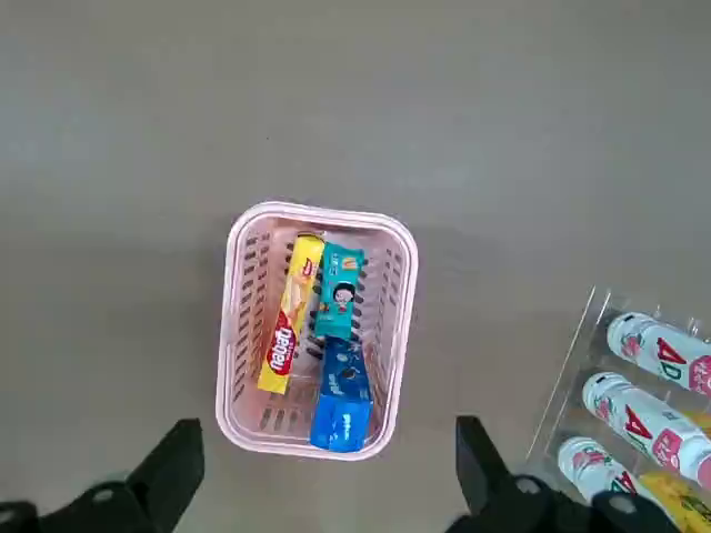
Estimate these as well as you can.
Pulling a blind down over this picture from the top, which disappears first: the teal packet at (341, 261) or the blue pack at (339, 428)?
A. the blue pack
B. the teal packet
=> B.
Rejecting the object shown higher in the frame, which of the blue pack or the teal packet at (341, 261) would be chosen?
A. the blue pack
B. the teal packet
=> A.
